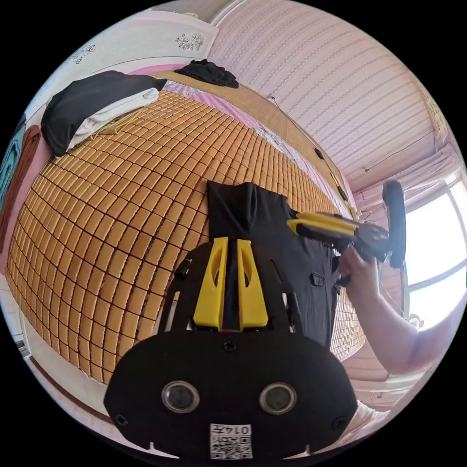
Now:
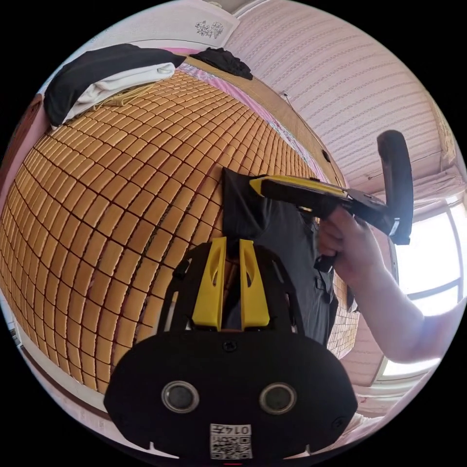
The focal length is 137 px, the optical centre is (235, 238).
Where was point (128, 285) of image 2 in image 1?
[132, 285]
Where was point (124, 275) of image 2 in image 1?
[129, 277]
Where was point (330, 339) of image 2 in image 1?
[335, 336]
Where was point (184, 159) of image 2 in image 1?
[173, 178]
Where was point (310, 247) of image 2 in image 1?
[302, 245]
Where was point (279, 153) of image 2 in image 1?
[266, 158]
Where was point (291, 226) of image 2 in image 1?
[279, 227]
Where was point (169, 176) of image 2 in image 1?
[161, 194]
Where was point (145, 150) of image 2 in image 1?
[140, 173]
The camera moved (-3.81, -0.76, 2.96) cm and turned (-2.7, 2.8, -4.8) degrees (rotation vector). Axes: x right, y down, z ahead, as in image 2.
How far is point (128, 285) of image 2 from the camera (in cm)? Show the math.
Same point in image 1: (132, 285)
Lens distortion: too large to triangulate
Estimated depth ≈ 12.9 cm
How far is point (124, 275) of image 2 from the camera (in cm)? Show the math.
Same point in image 1: (129, 277)
Lens distortion: too large to triangulate
Estimated depth ≈ 12.9 cm
